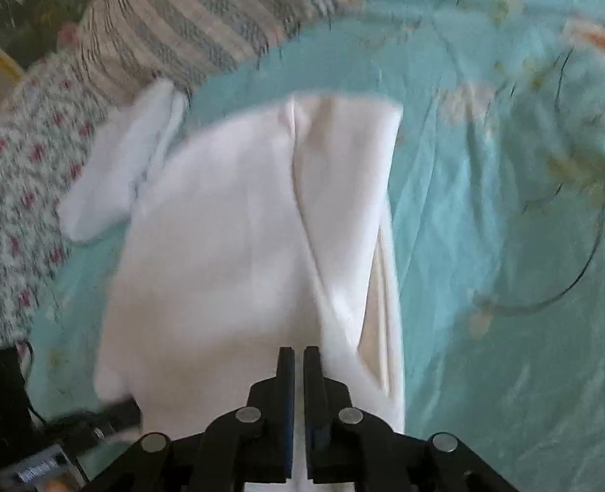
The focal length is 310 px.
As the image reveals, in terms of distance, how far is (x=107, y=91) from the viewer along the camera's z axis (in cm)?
59.2

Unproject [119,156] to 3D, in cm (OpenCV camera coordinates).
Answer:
(-33.9, -17.5, 48.0)

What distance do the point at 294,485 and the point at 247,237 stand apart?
5.51 inches

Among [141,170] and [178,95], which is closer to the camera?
[141,170]

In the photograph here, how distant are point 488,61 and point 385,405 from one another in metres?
0.310

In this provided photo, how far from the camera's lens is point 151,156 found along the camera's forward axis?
1.668 ft

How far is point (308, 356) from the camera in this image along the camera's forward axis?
10.7cm

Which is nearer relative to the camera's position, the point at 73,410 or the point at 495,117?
the point at 495,117

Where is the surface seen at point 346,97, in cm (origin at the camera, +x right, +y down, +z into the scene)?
(3.2, -10.9, 20.3)

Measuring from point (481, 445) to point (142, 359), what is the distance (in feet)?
0.657

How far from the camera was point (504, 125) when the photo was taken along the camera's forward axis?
19.2 centimetres

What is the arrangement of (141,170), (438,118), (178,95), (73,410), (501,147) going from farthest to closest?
(178,95) → (141,170) → (73,410) → (438,118) → (501,147)

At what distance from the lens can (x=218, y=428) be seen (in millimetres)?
67

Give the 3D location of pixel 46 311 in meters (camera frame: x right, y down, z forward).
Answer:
(-0.531, 0.119, 0.457)

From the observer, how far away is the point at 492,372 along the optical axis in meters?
0.111

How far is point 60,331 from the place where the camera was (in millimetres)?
426

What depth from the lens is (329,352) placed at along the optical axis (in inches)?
4.78

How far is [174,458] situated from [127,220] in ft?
1.680

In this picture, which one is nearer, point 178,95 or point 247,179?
point 247,179

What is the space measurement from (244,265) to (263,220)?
0.031 metres

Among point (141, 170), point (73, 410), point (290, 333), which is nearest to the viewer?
point (290, 333)

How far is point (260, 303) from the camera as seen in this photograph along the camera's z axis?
0.155 m

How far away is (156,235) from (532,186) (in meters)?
0.281
